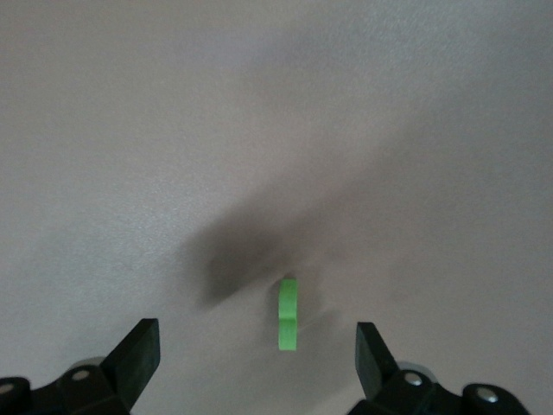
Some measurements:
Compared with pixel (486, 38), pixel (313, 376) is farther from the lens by 36 millimeters.
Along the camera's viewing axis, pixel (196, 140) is 168 millimeters out.
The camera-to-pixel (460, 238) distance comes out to 172 millimeters.
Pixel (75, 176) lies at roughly 174 millimeters from the camera.
